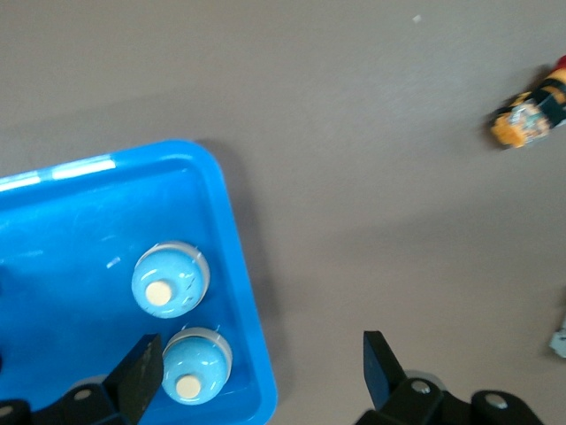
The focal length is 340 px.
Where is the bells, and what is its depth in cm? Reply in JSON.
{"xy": [171, 280], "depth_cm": 26.9}
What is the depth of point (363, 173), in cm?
30.4
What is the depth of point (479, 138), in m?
0.303
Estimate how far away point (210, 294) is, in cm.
31.2
